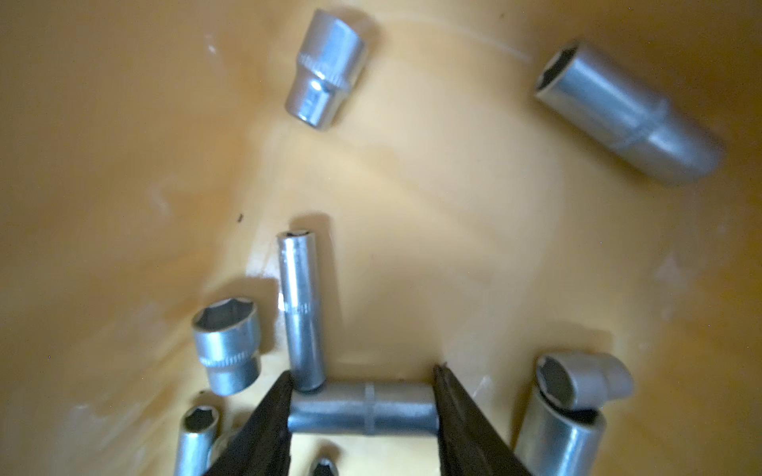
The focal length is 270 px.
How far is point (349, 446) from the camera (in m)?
0.10
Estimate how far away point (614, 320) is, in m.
0.09
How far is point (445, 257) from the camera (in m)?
0.09
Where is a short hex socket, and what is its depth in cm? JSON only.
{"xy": [226, 324], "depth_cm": 8.5}
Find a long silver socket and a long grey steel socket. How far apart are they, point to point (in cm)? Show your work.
Long silver socket: pixel (628, 116), depth ≈ 6.8 cm
Long grey steel socket: pixel (361, 407), depth ≈ 8.4 cm
Gap across the image ≈ 10.4 cm
Depth gap = 8.4 - 6.8 = 1.6 cm
Total distance = √(gap across the image² + depth gap²) = √(10.4² + 1.6²) = 10.5 cm
